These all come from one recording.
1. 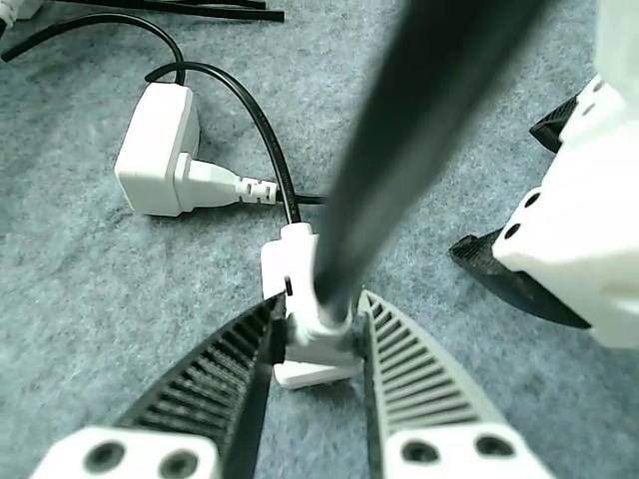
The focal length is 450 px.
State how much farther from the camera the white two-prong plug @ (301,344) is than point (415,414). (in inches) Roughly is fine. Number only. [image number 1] 2
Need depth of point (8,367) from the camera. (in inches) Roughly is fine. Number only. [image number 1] 8
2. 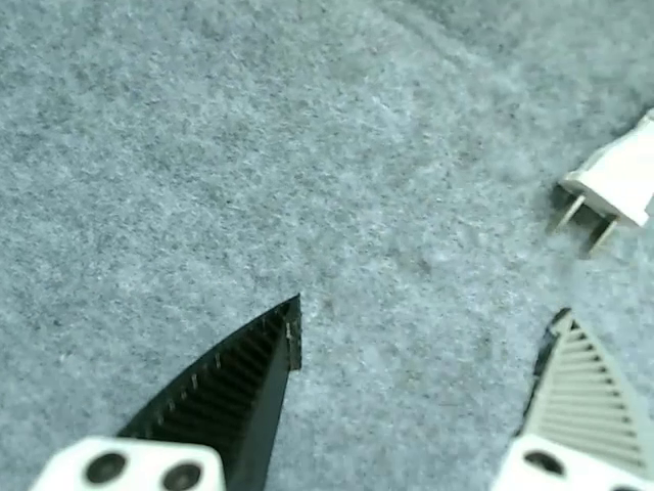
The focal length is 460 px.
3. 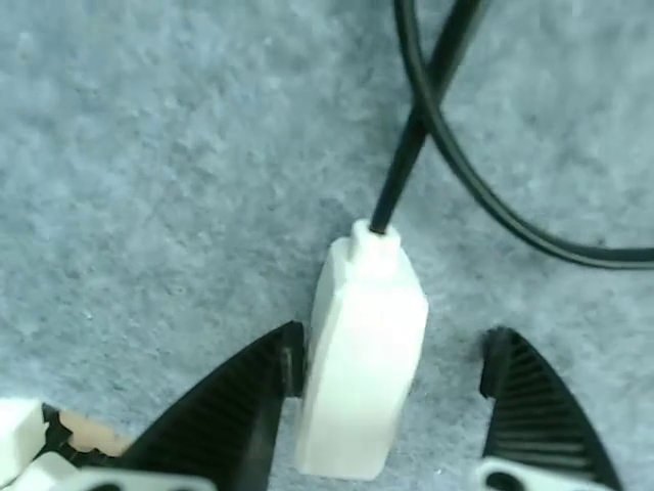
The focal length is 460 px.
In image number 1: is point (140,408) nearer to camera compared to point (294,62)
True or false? True.
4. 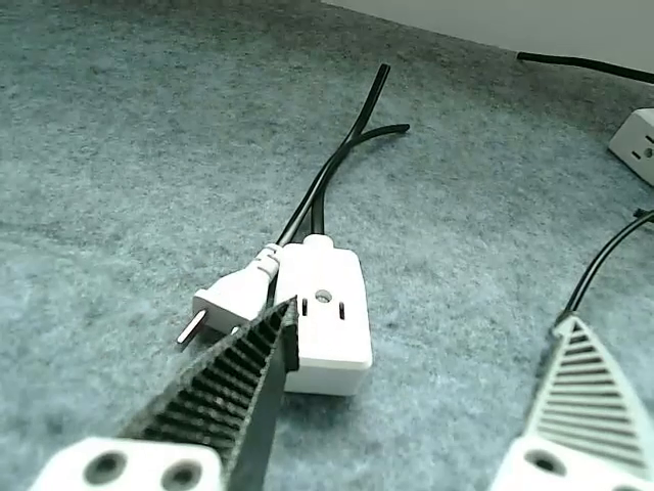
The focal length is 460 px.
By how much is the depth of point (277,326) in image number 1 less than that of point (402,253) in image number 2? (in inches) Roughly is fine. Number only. 1
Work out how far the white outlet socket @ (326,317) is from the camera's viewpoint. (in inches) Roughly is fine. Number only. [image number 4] 6
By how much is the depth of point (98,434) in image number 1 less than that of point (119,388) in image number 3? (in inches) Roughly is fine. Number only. 3
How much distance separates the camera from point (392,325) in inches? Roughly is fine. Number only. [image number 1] 4
